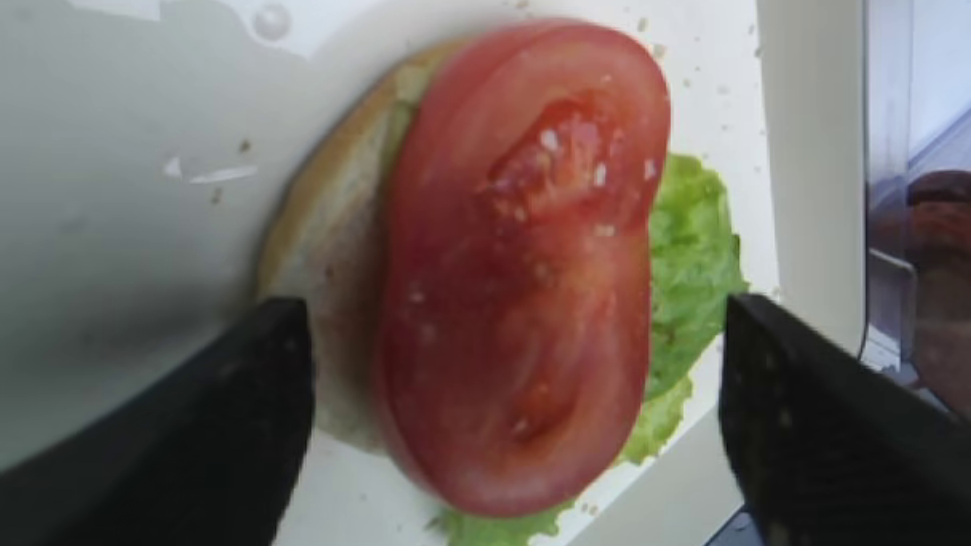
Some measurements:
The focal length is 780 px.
- distance from fingertips to the slice at [521, 264]: 0.021 m
